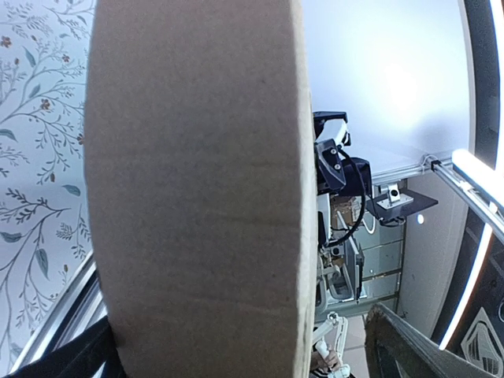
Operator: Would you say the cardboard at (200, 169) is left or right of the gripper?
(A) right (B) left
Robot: B
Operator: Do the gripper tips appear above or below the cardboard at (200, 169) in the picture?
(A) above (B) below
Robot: B
